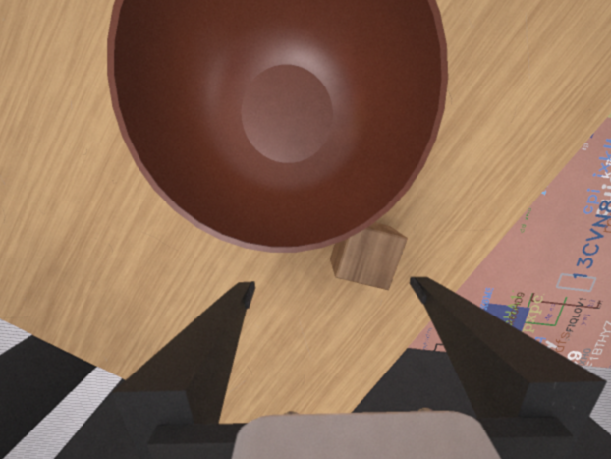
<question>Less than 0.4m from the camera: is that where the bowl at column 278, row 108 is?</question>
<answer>Yep</answer>
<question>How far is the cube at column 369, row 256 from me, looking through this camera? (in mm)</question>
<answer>Around 163mm.</answer>
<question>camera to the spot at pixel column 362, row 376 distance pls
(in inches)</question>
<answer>Maybe 8.9in.</answer>
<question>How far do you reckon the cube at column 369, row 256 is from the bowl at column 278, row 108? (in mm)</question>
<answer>112mm</answer>
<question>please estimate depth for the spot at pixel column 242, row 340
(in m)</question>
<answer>0.218m from the camera.</answer>
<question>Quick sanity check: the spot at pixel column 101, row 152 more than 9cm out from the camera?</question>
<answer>Yep</answer>
